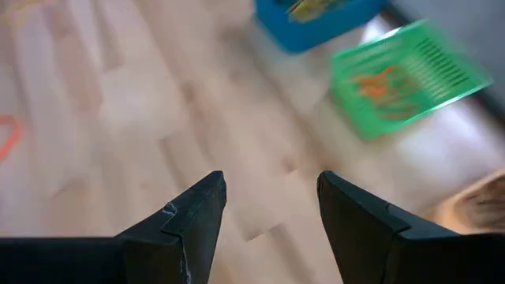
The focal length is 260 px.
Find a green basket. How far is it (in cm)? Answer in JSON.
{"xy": [402, 76], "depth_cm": 35.4}
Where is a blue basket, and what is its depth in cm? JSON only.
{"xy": [298, 36], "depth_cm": 33.8}
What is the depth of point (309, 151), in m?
0.313
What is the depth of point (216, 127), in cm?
32.2
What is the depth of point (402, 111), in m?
0.333
